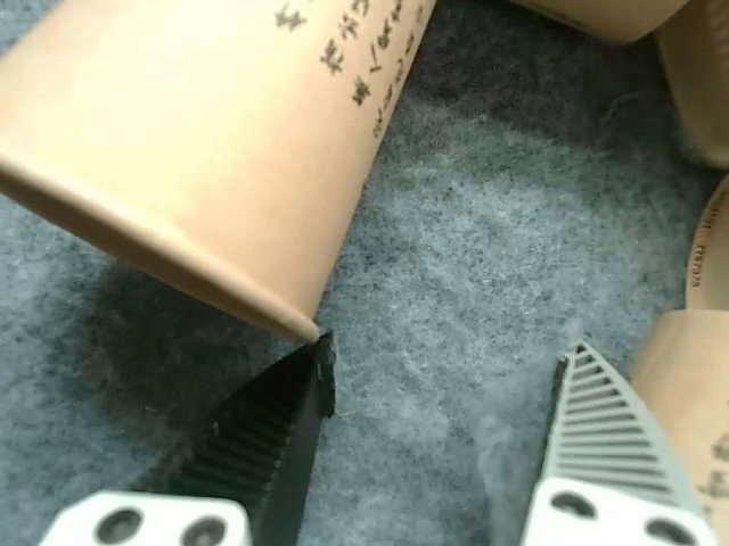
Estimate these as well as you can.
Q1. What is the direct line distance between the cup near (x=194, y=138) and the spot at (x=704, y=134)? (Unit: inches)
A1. 5.3 in

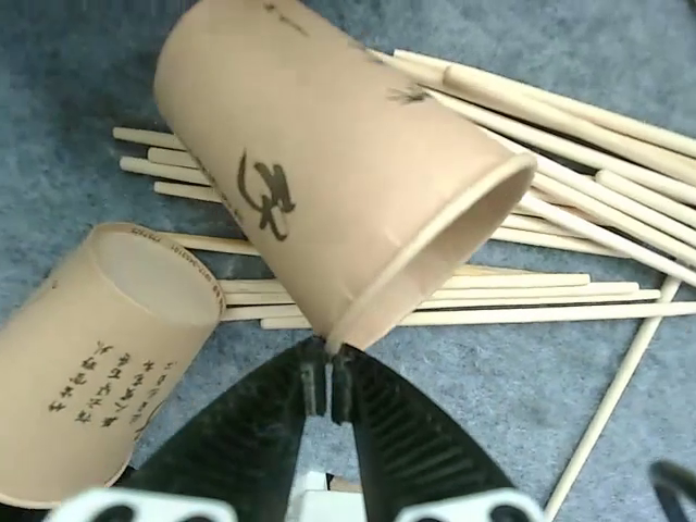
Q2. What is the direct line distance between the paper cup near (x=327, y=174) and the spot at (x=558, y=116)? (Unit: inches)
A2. 4.3 in

